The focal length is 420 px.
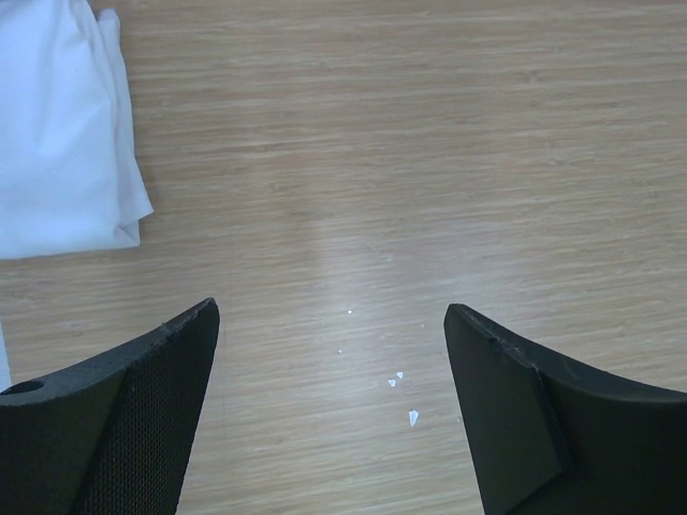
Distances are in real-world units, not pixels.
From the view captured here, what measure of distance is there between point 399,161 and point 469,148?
6.8 centimetres

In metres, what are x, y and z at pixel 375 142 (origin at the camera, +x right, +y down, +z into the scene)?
(0.027, -0.106, 0.379)

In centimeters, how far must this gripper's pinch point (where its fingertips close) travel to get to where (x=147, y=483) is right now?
7.6

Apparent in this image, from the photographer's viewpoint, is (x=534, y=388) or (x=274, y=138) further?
(x=274, y=138)

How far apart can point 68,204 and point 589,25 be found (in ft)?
1.592

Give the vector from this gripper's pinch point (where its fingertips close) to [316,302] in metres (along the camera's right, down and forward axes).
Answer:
(-0.022, 0.020, 0.234)

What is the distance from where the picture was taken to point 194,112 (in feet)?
1.166

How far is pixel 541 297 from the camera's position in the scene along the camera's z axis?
413mm

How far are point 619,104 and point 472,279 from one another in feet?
0.739

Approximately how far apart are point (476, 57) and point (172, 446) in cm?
39.9

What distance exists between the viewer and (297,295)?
1.247 feet

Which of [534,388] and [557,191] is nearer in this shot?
[534,388]

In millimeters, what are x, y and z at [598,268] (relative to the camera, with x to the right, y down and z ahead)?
(254, 9, 418)

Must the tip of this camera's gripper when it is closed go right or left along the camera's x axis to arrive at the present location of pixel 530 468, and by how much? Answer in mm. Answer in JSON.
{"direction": "right", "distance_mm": 42}

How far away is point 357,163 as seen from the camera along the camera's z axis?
14.88 inches

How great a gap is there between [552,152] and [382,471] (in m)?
0.348

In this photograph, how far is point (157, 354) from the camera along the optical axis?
98mm

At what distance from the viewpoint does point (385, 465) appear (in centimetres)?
40.4

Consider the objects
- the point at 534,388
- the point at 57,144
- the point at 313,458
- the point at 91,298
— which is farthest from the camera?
the point at 313,458

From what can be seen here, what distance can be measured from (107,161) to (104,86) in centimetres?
5.5

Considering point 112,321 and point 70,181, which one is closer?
point 70,181

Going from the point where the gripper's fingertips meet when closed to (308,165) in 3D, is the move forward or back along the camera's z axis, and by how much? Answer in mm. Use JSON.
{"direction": "forward", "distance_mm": 223}

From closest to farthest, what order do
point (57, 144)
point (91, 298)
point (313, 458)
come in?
point (57, 144) < point (91, 298) < point (313, 458)

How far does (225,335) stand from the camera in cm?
37.4

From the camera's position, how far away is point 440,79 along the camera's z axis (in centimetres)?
38.2

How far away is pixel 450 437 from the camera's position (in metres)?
0.411

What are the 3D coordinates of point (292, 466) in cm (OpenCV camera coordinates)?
(-4.9, 19.3, 39.2)
